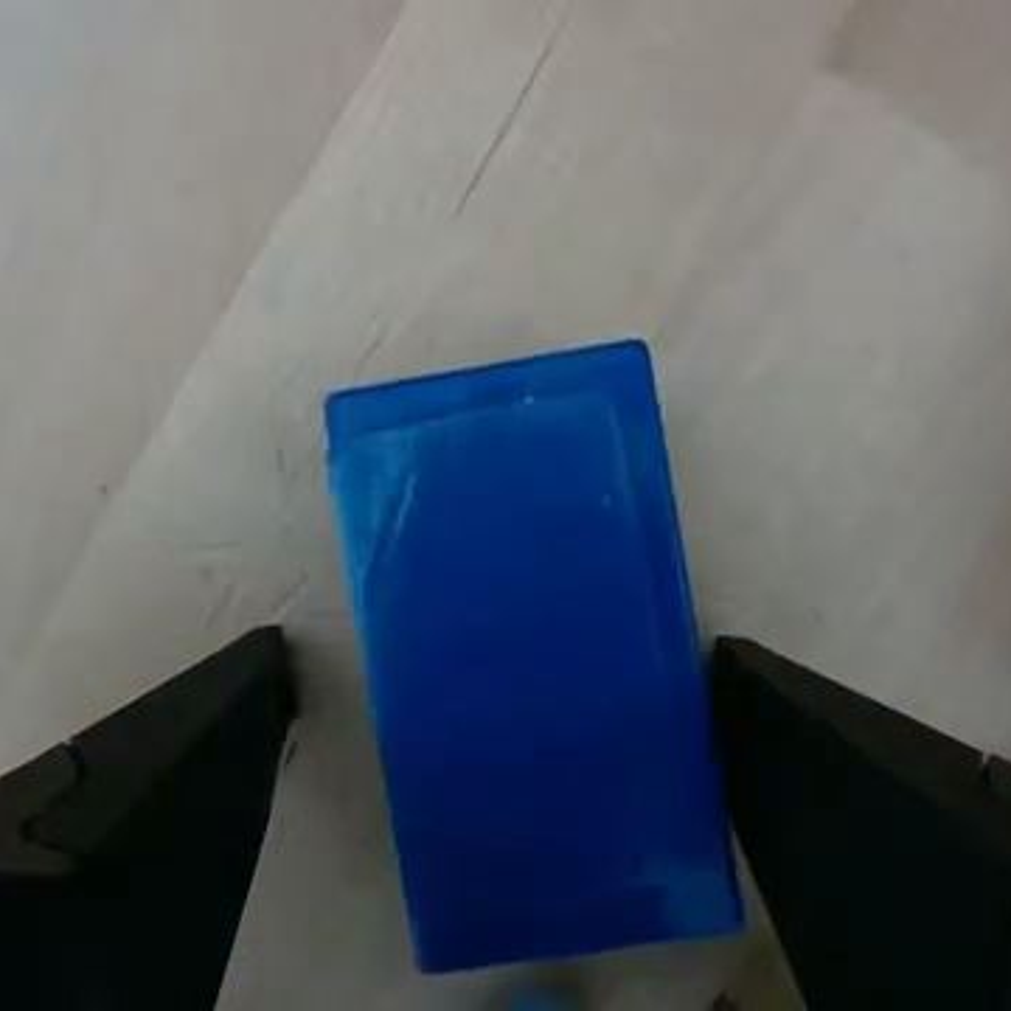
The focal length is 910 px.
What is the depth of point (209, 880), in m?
0.080
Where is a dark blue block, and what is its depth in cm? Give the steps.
Pixel: (501, 490)
Edge pixels: (480, 370), (583, 951)
Span in pixels = sqrt((583 - 480)^2 + (951 - 370)^2) = 590 px
Real span: about 5.3 cm
Depth = focal length * real span / span in pixels = 910 * 5.3 / 590 = 8.2 cm
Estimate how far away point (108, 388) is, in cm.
9.9
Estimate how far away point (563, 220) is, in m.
0.097
